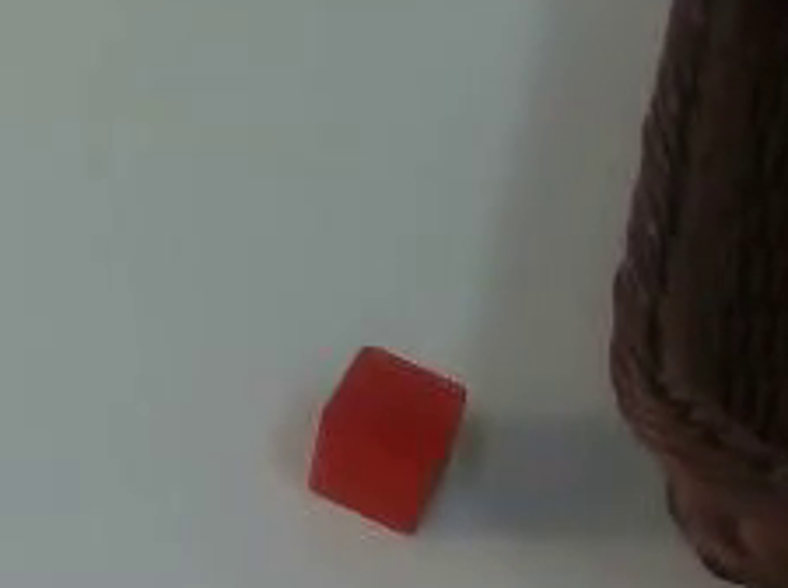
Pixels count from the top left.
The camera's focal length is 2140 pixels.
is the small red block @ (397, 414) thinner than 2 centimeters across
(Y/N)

N.

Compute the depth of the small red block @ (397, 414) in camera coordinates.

The camera is 20 inches from the small red block @ (397, 414).

